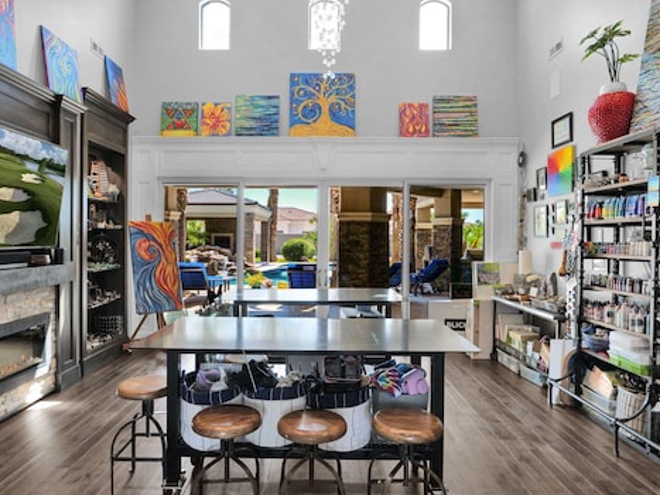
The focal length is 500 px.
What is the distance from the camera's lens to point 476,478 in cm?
316

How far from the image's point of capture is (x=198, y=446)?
269 centimetres

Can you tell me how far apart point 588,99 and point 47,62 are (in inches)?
214

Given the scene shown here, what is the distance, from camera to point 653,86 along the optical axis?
4010mm

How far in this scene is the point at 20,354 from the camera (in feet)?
14.2

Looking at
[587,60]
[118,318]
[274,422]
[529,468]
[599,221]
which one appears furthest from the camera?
[118,318]

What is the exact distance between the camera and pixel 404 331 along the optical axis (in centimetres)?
312

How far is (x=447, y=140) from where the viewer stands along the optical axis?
23.1ft

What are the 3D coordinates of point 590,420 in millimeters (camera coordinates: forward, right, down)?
(4223, 2152, 1435)

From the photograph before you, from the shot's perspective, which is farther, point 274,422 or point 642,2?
point 642,2

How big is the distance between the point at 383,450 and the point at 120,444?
6.55 ft

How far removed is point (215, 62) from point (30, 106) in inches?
125

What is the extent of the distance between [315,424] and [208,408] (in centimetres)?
61

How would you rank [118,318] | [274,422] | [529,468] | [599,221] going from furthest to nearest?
[118,318], [599,221], [529,468], [274,422]

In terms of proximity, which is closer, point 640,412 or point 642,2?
point 640,412

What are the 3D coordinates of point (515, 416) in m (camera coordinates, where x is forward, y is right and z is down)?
(4.30, 1.57, 1.43)

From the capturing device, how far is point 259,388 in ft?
8.89

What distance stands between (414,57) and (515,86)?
1465 millimetres

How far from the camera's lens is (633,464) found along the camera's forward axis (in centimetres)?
339

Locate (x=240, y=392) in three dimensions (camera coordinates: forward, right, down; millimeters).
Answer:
(2776, -494, 801)

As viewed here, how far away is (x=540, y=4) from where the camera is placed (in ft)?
20.9

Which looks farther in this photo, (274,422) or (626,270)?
(626,270)

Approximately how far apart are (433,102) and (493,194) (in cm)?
154
